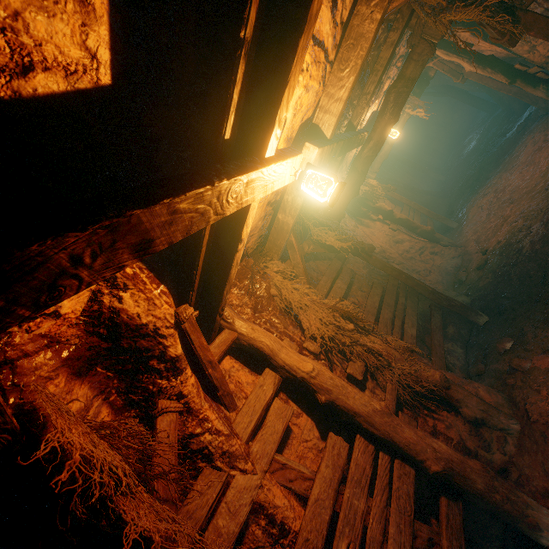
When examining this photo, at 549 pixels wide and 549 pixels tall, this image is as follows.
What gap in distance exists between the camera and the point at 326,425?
11.3 feet

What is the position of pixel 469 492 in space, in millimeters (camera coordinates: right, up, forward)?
(2090, -2338, 2939)

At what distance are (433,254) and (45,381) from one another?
9.57m

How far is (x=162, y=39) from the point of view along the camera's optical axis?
4.57 ft

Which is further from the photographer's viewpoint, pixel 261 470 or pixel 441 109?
pixel 441 109

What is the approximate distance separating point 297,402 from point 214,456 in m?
1.28

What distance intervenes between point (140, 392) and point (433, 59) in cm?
1018

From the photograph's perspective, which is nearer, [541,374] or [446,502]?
[446,502]

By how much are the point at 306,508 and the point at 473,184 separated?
13527mm

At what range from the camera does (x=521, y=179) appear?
784 centimetres

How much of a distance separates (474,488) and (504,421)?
4.26 ft

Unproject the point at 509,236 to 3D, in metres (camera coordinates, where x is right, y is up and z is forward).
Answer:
(5.44, 0.88, 6.36)

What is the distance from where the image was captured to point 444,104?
19750 millimetres

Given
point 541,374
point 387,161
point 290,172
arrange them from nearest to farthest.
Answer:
point 290,172, point 541,374, point 387,161

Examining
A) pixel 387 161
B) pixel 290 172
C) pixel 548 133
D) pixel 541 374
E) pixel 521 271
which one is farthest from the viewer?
pixel 387 161

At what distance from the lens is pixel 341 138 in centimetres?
382

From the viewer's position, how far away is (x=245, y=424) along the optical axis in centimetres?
286

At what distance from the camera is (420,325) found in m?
6.09

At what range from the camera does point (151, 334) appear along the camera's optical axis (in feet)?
7.60

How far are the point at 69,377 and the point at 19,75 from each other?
5.57 feet

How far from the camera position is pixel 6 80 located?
0.88 m

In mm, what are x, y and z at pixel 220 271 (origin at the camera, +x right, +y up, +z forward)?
(-526, 29, 2695)

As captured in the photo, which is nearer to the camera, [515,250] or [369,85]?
[369,85]
